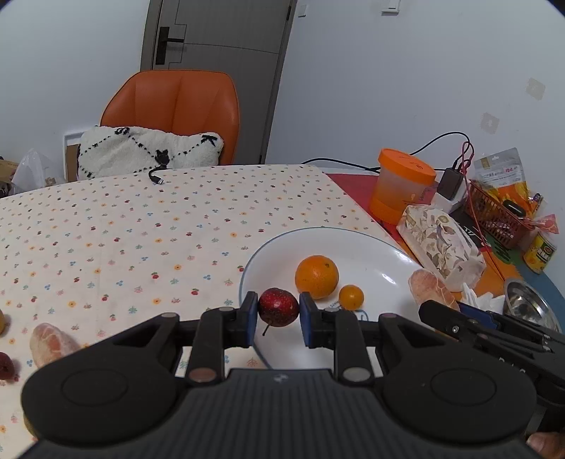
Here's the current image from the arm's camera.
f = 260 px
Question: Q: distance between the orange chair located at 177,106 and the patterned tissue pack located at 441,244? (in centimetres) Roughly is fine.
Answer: Roughly 82 centimetres.

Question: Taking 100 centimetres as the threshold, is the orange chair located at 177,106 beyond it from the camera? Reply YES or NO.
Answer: NO.

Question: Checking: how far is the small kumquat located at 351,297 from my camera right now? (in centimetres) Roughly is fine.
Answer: The depth is 23 centimetres.

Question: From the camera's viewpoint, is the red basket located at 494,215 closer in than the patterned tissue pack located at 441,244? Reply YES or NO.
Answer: NO.

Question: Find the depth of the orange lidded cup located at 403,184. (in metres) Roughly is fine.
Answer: Maybe 0.37 metres.

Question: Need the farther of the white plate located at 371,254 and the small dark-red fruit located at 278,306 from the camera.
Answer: It would be the white plate.

